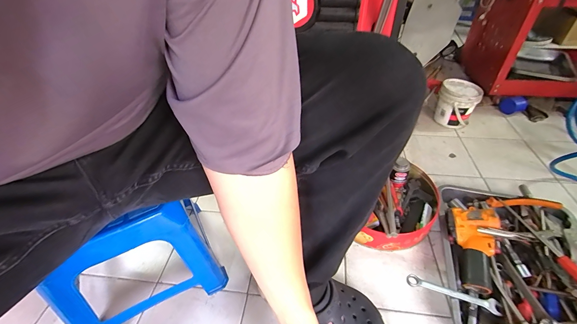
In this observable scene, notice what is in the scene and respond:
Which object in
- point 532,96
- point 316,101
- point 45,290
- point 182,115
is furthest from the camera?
point 532,96

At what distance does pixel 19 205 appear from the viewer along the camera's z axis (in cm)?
24.7

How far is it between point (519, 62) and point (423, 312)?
47.68 inches

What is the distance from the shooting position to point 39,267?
0.284 m

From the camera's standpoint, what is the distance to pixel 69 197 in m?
0.276

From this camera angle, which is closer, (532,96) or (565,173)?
(565,173)

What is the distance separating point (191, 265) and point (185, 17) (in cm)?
44.2

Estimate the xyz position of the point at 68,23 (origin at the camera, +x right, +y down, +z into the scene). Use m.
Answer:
(-0.111, -0.070, 0.140)

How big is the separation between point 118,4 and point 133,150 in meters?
0.186

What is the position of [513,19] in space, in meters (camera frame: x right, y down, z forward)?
(0.756, -0.479, 0.937)

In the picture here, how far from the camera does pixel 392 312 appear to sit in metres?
0.540

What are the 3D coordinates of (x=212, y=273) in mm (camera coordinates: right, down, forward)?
(-148, 216, 540)

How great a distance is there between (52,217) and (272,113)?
0.240 metres

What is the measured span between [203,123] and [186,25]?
0.227 feet

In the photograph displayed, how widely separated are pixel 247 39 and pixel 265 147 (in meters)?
0.086

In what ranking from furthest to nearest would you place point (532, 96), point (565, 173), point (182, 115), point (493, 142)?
1. point (532, 96)
2. point (493, 142)
3. point (565, 173)
4. point (182, 115)

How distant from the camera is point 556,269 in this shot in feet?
1.752

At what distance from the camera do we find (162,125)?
0.298m

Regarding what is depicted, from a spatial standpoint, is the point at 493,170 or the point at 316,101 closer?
the point at 316,101

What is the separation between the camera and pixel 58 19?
5.39 inches

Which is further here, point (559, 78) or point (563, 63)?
point (563, 63)

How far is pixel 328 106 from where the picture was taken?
0.257 m

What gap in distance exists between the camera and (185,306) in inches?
21.74
